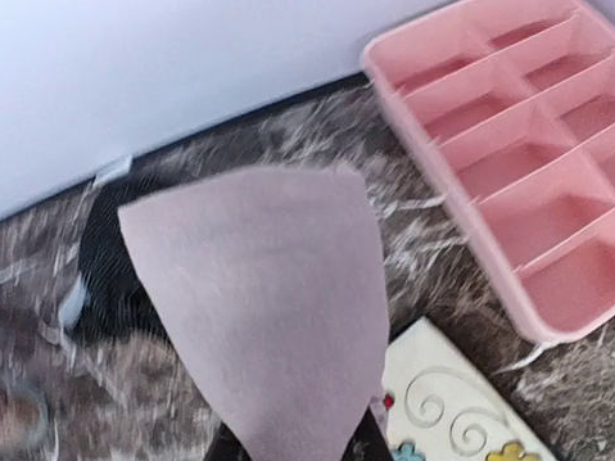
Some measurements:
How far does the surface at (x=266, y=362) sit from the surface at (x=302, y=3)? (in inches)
16.0
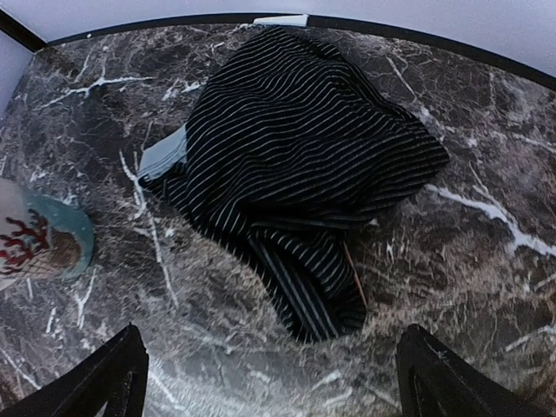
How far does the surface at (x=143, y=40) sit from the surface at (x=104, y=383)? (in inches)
15.0
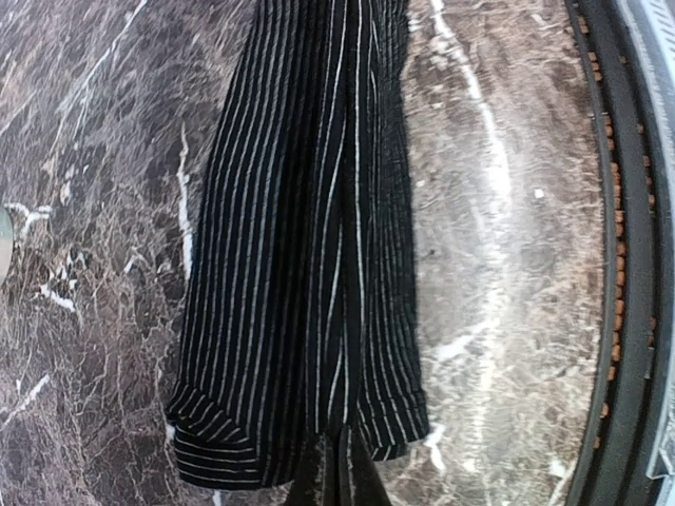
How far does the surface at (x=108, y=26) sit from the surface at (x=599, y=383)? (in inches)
16.6
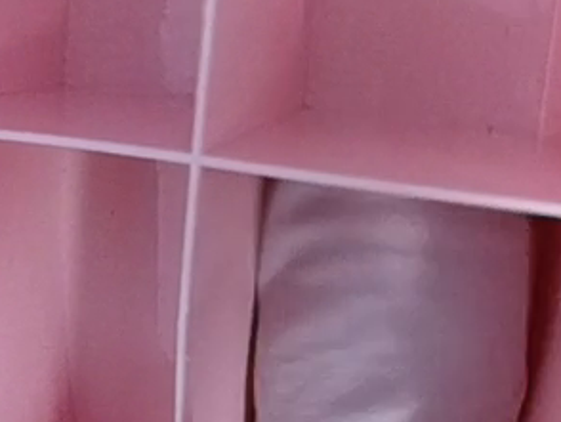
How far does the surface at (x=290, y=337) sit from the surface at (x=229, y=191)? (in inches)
1.1
